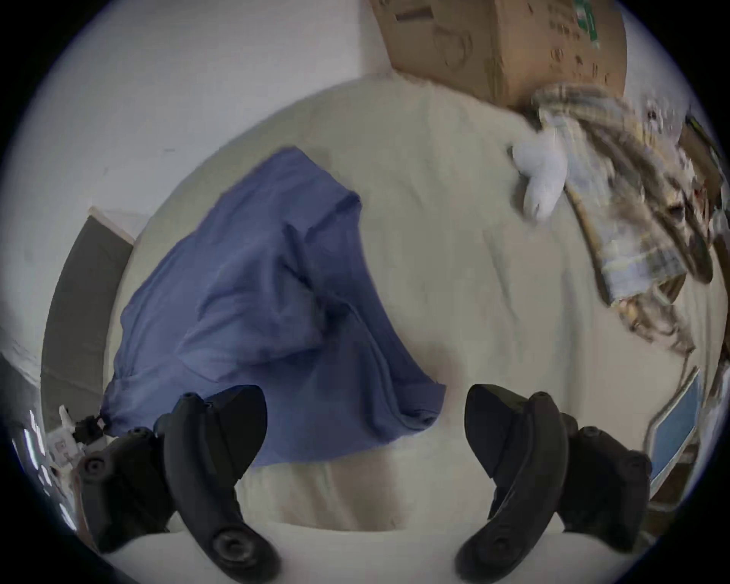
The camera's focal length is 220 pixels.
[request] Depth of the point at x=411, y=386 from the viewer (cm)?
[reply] 12.3 cm
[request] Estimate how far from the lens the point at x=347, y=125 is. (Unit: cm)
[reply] 29.6 cm
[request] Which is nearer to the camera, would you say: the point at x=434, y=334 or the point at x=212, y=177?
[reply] the point at x=434, y=334
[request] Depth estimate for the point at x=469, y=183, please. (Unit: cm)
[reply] 17.5 cm
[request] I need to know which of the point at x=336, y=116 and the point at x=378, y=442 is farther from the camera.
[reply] the point at x=336, y=116
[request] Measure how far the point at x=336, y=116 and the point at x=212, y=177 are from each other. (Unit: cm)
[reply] 36.1 cm
